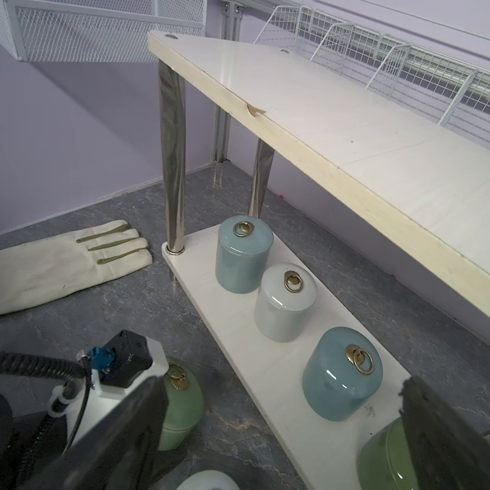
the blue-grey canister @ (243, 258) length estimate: 11 centimeters
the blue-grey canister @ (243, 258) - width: 7 centimeters
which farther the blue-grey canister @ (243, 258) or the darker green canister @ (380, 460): the blue-grey canister
